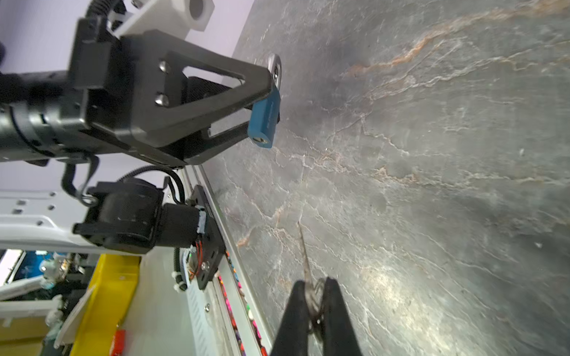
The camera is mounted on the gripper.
Looking at this photo, what's the depth of pixel x=252, y=130 (mm)?
Answer:
161 mm
Find which of pixel x=567, y=345 and pixel x=357, y=230 lies farther from the camera.
Answer:
pixel x=357, y=230
Check whether the distance from the camera to pixel x=120, y=276 is below 1700 mm.
Answer:
yes
Which object, pixel x=555, y=230 or pixel x=526, y=4, has more distance to the camera?
Answer:
pixel x=526, y=4
how about pixel x=462, y=133, is it farther than 200 mm from the camera
Answer:
no
Distance between pixel x=526, y=4 and pixel x=567, y=345 please
Answer in mm.
Answer:
166 mm
Kindly provide the distance between pixel x=462, y=133 and pixel x=120, y=276. Answer in mm.
Answer:
804 mm
